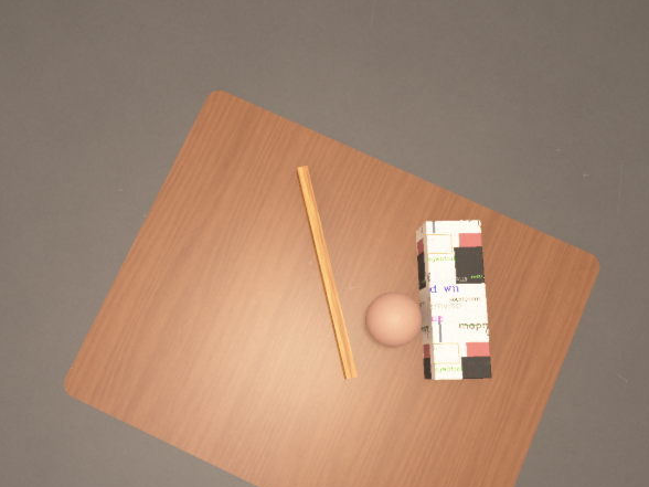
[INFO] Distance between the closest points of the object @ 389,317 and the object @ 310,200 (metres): 0.016
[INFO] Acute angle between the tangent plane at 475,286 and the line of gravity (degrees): 90
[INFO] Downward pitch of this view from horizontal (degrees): 78
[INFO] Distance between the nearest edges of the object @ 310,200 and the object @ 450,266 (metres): 0.055
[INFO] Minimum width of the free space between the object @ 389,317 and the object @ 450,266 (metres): 0.005
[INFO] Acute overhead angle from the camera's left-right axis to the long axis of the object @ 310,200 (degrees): 77
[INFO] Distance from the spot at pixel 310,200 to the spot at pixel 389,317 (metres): 0.114
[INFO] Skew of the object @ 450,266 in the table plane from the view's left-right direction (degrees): 88
